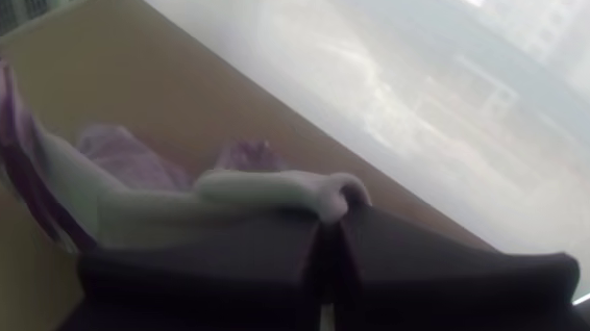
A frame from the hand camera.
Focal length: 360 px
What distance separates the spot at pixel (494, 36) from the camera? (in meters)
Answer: 0.540 meters.
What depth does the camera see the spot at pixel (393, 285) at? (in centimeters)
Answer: 4.0 centimeters.
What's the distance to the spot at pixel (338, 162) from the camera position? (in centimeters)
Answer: 60.3 centimeters.
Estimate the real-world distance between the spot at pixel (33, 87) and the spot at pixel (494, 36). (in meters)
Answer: 0.887 meters.
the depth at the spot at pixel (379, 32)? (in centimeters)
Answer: 69.4 centimeters.
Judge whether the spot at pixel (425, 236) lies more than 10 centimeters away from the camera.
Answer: No.
